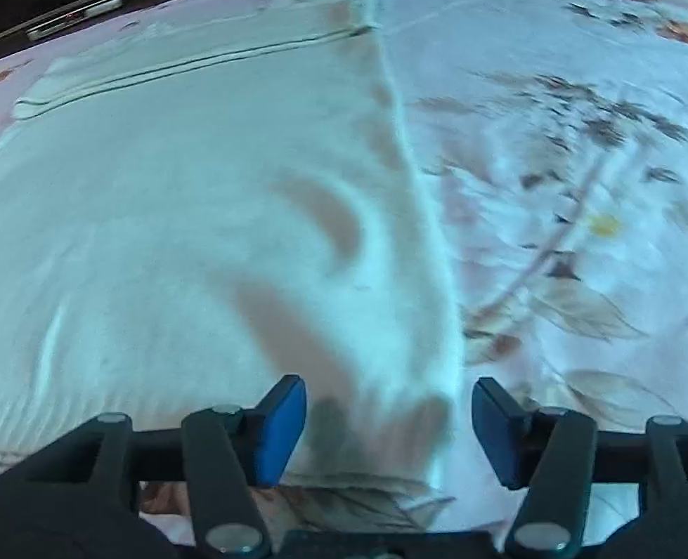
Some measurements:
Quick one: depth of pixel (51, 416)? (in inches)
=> Roughly 7.4 inches
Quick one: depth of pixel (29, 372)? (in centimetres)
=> Roughly 20.6 centimetres
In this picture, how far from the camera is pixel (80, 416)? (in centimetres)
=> Roughly 18.6 centimetres
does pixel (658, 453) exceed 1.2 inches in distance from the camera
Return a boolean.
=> True
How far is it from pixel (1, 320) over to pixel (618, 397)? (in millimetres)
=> Roughly 285 millimetres
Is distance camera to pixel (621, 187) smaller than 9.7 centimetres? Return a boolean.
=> False
